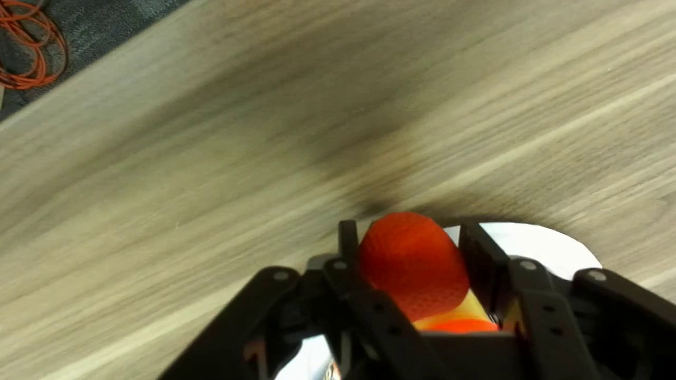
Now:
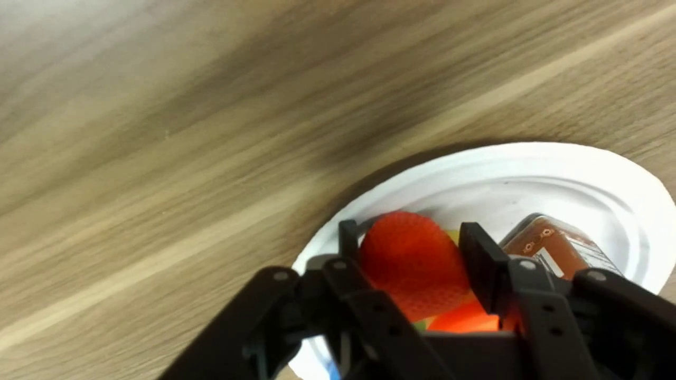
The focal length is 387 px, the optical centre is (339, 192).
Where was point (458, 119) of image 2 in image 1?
[419, 203]
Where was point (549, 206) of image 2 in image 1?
hidden
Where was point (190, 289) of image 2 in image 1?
hidden
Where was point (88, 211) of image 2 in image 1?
[105, 287]
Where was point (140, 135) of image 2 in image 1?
[154, 226]
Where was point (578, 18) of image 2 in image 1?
[508, 129]
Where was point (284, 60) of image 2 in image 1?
[276, 166]
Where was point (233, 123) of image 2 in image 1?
[233, 214]
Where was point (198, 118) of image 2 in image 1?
[204, 211]
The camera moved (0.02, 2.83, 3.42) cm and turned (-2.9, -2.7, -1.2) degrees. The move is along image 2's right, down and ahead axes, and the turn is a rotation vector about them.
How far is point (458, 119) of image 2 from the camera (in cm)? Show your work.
Same point in image 1: (419, 203)
Lens distortion: small
Corrected for the turn = (419, 203) rotated by (2.9, 2.7, 1.2) degrees = (438, 185)
Parallax in y = 185 - 119 = 66 px
Pixels from centre = 185 - 192 = -7 px
Depth = (focal length * move down - pixels from centre * move ahead) / parallax = (387 * 2.83 - (-7) * 3.42) / 66 = (1095.21 - (-23.94)) / 66 = 1119.15 / 66 = 17.0 cm
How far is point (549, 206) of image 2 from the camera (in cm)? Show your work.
Same point in image 1: hidden, so can't triangulate
Estimated depth: about 19.4 cm
